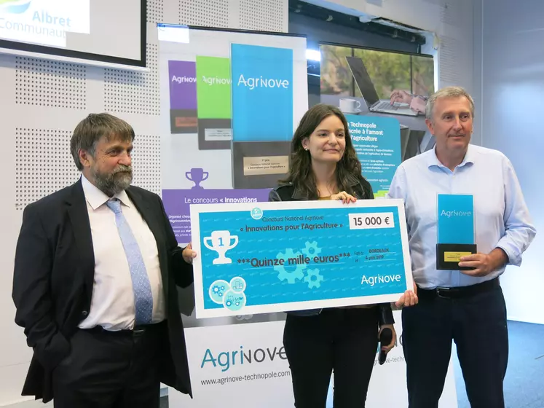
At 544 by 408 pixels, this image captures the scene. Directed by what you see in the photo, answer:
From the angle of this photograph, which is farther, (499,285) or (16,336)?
(16,336)

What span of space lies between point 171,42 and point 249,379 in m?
2.25

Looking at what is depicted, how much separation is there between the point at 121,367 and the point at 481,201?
165 centimetres

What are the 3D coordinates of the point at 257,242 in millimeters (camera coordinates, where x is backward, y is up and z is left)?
(-1881, -160, 60)

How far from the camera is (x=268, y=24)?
146 inches

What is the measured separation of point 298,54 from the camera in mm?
3240

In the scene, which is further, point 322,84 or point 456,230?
point 322,84

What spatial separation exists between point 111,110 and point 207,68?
724 mm

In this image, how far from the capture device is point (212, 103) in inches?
119

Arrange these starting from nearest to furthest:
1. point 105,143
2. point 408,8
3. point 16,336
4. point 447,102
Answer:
1. point 105,143
2. point 447,102
3. point 16,336
4. point 408,8

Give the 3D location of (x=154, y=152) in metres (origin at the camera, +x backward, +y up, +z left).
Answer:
(-3.32, 0.37, 0.86)

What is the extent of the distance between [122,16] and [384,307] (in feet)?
8.16

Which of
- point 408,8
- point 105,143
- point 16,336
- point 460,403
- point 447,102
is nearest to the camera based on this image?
point 105,143

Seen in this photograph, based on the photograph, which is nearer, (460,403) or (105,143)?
(105,143)

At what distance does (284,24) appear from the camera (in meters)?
3.80

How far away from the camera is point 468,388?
6.75ft

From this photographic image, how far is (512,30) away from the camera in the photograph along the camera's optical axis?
556 cm

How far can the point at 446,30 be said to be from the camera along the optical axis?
545cm

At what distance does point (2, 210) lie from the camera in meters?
2.74

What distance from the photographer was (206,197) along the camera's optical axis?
119 inches

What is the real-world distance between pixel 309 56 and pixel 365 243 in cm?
246

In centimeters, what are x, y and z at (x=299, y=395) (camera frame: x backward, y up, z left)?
(-184, -77, -11)

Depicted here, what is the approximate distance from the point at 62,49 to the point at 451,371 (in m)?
3.36
